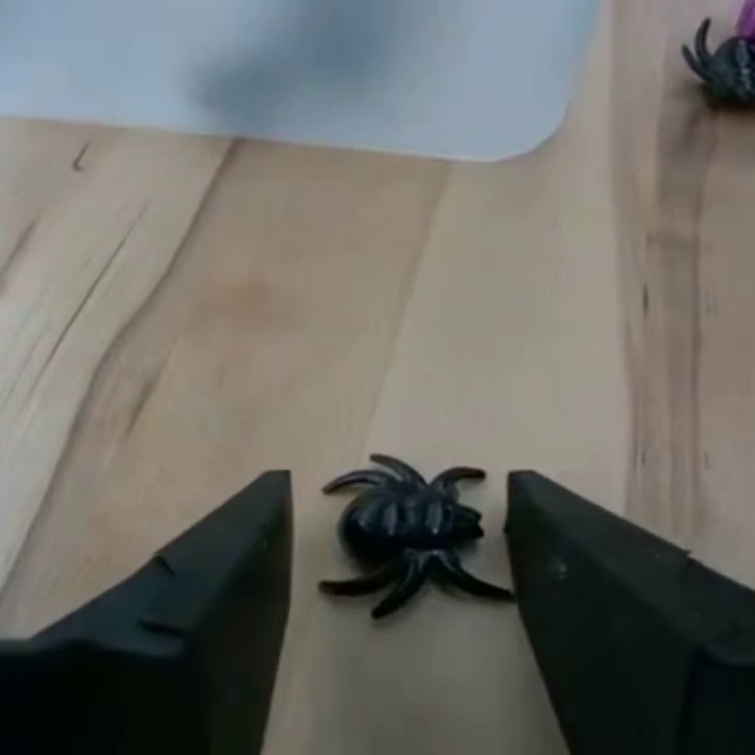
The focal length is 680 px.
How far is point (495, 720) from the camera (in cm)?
9.5
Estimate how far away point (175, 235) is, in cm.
15.4
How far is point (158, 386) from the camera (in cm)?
13.2
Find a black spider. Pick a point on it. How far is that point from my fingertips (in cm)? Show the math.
Where the fingertips would meet: at (402, 502), depth ≈ 11.0 cm
Black spider: at (405, 525), depth ≈ 10.9 cm
Ahead = object depth - fingertip depth = 10.9 - 11.0 = -0.1 cm
Right of the fingertips ≈ 0.1 cm
Down from the fingertips ≈ 0.4 cm
Total distance = √(ahead² + right² + down²) = √((-0.1)² + 0.1² + 0.4²) = 0.4 cm
